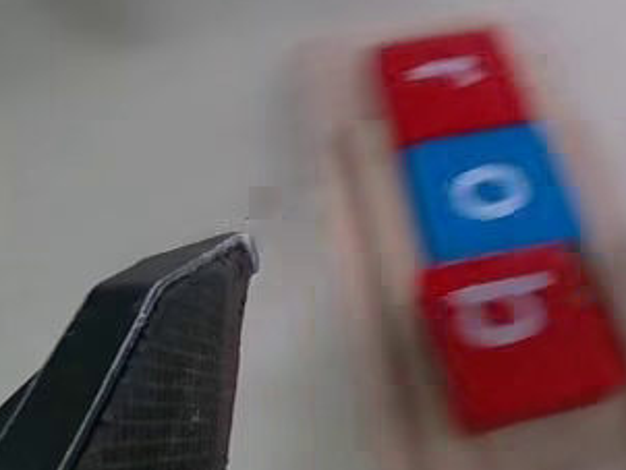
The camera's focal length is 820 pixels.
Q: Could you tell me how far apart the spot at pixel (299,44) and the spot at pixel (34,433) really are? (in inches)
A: roughly 6.0 in
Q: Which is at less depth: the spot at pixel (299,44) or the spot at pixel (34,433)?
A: Going with the spot at pixel (34,433).
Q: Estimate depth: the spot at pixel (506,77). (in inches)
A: 7.1 in.
